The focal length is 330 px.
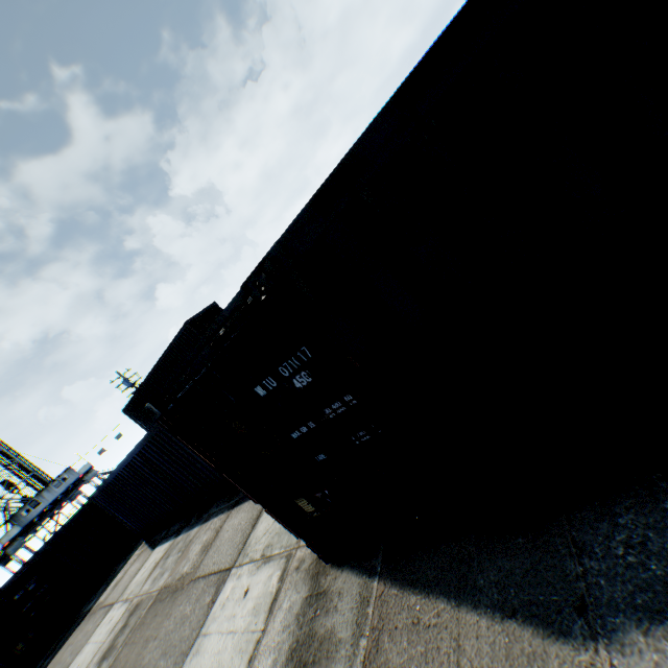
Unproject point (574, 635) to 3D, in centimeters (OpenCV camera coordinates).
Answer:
(149, 186, 206)

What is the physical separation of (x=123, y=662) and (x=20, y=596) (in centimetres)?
1136

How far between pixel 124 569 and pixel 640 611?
677 inches

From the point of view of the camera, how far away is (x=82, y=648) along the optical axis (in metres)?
9.69

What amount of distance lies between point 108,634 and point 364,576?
32.4ft

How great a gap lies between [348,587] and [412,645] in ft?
3.77

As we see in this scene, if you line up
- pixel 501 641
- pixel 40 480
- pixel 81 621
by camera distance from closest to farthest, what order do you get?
pixel 501 641 → pixel 81 621 → pixel 40 480

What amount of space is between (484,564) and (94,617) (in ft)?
48.8

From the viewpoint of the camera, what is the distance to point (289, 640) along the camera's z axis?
3.82 m

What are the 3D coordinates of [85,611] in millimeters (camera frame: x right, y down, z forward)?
(-9858, 10974, 13227)

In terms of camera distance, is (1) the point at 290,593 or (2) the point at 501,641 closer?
(2) the point at 501,641

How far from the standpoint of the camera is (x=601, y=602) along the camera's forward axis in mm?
2078

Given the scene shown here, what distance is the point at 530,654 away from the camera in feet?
7.05

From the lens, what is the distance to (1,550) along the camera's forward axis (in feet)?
119

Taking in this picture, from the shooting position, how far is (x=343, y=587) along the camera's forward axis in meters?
3.80

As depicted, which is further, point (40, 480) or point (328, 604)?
point (40, 480)

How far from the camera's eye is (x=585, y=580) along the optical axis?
2.22 m

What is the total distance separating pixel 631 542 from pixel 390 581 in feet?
7.03

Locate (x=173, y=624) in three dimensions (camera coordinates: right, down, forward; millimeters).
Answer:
(-3056, 5545, 6371)

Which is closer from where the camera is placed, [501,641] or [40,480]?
[501,641]

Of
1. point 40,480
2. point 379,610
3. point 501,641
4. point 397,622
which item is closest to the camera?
point 501,641

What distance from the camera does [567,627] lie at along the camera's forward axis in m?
2.11

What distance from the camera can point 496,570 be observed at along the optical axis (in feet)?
8.82
